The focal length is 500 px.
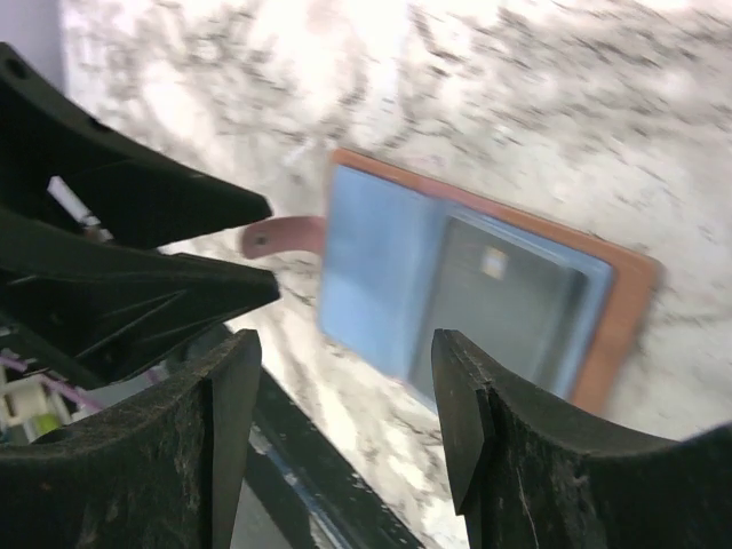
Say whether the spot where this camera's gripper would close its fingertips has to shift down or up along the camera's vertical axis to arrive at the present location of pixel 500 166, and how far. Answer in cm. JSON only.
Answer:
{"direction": "up", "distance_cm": 6.1}

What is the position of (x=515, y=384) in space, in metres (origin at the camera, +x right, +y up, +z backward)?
(0.030, -0.022, -0.098)

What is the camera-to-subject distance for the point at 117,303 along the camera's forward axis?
0.185 m

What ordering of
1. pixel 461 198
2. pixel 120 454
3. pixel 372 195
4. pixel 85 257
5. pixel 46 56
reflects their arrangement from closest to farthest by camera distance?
pixel 120 454, pixel 85 257, pixel 461 198, pixel 372 195, pixel 46 56

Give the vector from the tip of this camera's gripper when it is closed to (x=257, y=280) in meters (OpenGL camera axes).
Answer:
(-0.038, 0.017, -0.051)

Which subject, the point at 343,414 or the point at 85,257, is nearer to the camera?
the point at 85,257

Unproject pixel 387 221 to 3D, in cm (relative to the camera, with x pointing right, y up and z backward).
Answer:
(1.0, 2.5, -23.0)

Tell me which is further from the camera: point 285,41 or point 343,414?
point 343,414

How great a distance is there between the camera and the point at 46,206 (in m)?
0.198

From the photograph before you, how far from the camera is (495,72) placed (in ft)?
0.604

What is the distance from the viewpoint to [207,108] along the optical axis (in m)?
0.349

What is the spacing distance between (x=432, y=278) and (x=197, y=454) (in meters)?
0.142

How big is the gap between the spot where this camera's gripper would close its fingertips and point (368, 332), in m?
0.106

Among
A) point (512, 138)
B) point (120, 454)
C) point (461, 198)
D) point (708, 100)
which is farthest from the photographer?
point (461, 198)

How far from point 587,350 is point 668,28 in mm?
103

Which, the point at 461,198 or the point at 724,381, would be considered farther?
the point at 461,198

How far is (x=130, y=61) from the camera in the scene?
17.01 inches

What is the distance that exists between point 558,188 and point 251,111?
20.6 centimetres

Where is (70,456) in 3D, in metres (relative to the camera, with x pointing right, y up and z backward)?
(-0.033, -0.020, -0.055)

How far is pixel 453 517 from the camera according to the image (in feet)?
0.811

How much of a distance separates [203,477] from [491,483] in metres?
0.054

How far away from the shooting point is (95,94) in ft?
1.706

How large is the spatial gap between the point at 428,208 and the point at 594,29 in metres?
0.087

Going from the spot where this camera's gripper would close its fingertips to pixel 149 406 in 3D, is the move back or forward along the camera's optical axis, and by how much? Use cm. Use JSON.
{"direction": "back", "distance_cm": 6.2}

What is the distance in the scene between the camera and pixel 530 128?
0.178m

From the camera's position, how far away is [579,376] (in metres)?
0.175

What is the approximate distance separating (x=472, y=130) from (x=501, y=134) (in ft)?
0.043
